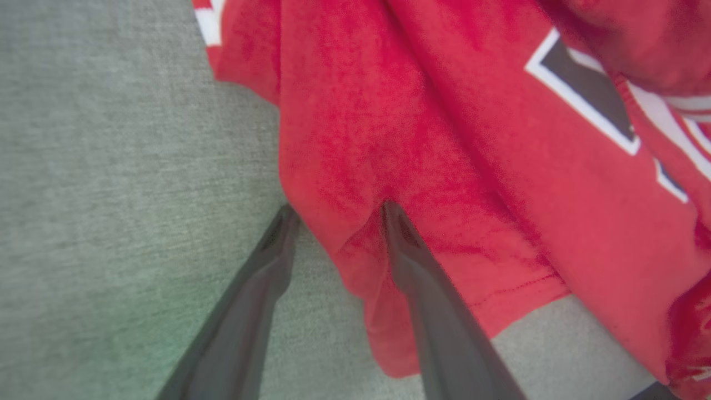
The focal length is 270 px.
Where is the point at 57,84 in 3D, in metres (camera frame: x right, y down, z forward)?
(-0.076, -0.028, 0.066)

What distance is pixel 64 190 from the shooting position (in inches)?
2.74

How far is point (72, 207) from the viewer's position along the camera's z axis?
7.0cm

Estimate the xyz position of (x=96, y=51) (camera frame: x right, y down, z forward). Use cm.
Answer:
(-6.8, -3.7, 6.9)

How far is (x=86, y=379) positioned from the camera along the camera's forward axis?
76mm

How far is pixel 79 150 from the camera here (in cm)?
7.0

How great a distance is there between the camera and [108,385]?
0.254ft

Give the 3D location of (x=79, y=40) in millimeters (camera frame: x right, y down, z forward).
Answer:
(-71, -39, 67)

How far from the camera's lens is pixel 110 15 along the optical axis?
69 millimetres

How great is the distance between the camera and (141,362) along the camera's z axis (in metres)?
0.08

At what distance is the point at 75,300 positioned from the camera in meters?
0.07

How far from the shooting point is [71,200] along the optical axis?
70mm
